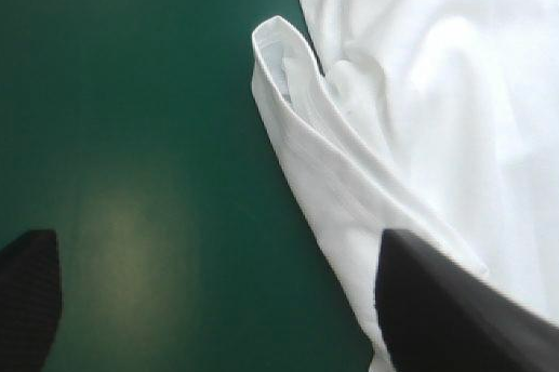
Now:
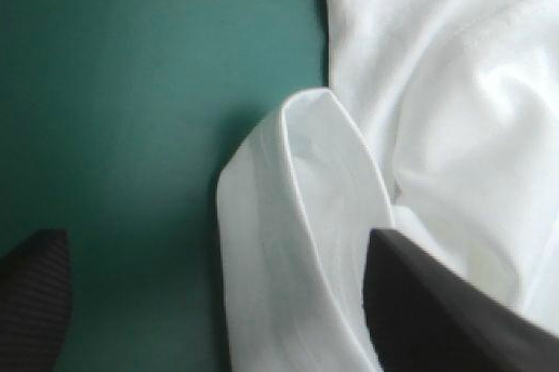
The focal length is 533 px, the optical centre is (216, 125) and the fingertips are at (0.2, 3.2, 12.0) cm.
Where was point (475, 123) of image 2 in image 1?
[372, 1]
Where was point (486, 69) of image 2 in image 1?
out of view
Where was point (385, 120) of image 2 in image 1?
[332, 18]
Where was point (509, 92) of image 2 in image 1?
out of view
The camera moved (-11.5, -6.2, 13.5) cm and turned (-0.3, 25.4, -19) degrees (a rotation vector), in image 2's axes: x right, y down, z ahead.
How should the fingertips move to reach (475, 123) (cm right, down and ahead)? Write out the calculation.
Same point in image 1: (372, 1)
Lens distortion: small
With the camera's turn undone = (372, 1) rotated by (0.3, -25.4, 19) degrees = (166, 20)
Parallax in x = 166 − 475 = -309 px
Pixels from centre = 166 − 216 = -50 px
Depth = (focal length × move right − pixels from centre × move ahead) ÷ parallax = (533 × (-11.5) − (-50) × 13.5) ÷ (-309) = (-6129.5 − (-675)) ÷ (-309) = -5454.5 ÷ (-309) = 17.7 cm
Right of the camera = (x − centre x) × depth ÷ focal length = (475 − 216) × 17.7 ÷ 533 = 8.6 cm
Down from the camera = (y − centre y) × depth ÷ focal length = (123 − 125) × 17.7 ÷ 533 = -0.1 cm
From the fingertips = (right, down, depth) − fingertips = (8.6, -0.1, 17.7) − (0.2, 3.2, 12.0) = (8.4, -3.3, 5.7) cm
If I closed now, would that point be between the fingertips? no
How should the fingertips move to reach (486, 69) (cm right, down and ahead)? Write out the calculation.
Same point in image 1: out of view, so can't triangulate
Depth by eye ≈ 18.4 cm
Right of the camera = (x − centre x) × depth ÷ focal length = (486 − 216) × 18.4 ÷ 533 = 9.3 cm
Down from the camera = (y − centre y) × depth ÷ focal length = (69 − 125) × 18.4 ÷ 533 = -1.9 cm
From the fingertips = (right, down, depth) − fingertips = (9.3, -1.9, 18.4) − (0.2, 3.2, 12.0) = (9.1, -5.1, 6.4) cm
If I closed now, would that point be between the fingertips? no
